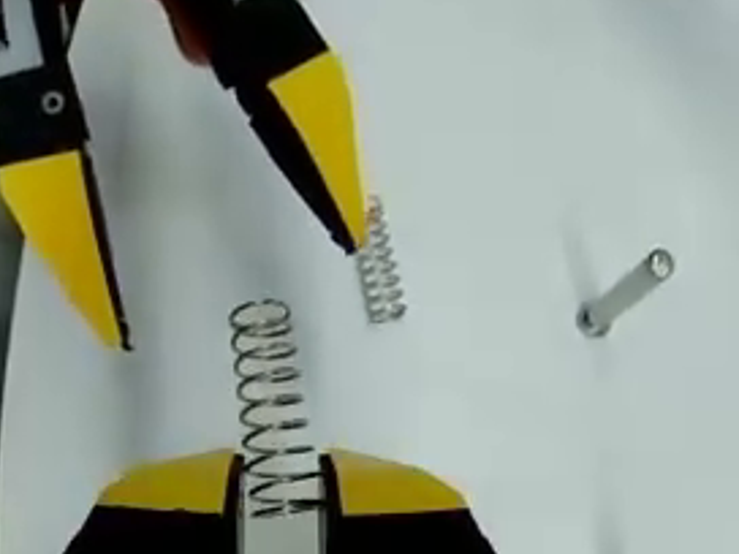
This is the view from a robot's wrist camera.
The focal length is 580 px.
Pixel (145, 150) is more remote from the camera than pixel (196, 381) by 4 cm.
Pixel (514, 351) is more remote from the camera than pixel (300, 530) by 4 cm.
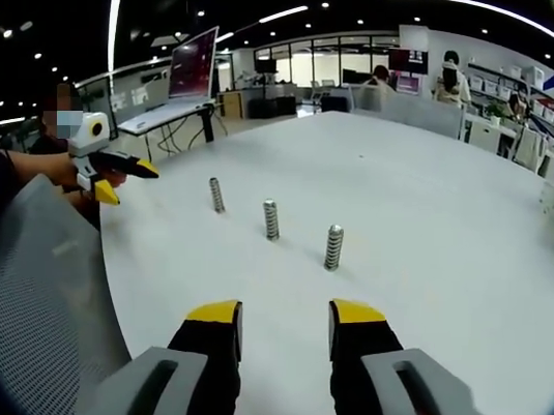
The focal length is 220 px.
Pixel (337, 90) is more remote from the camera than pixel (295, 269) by 420 cm.
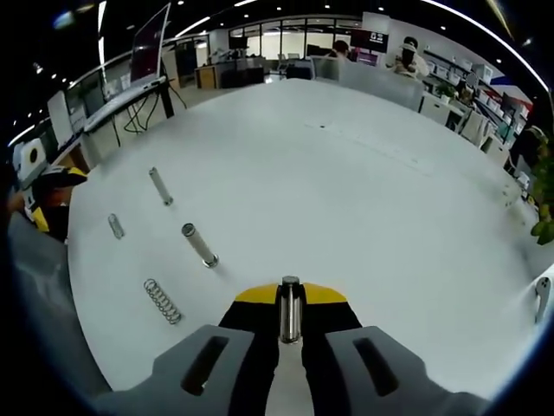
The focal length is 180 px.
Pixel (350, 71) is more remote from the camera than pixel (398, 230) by 57 cm.
